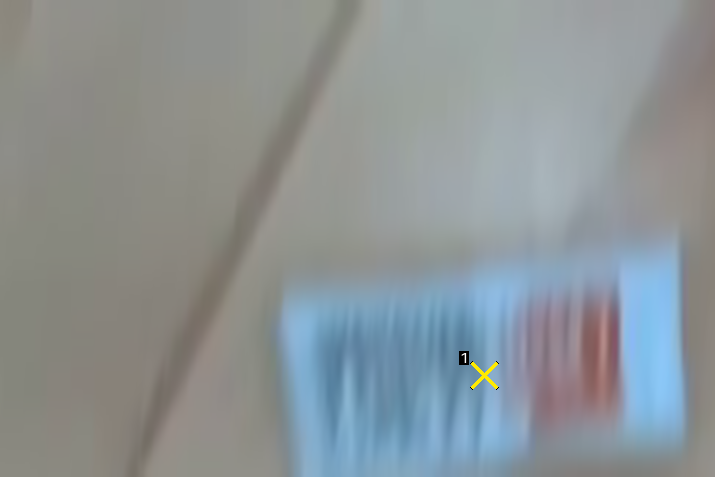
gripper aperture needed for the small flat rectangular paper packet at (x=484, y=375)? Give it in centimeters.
about 3.3 cm
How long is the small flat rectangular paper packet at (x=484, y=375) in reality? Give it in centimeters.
about 6.4 cm
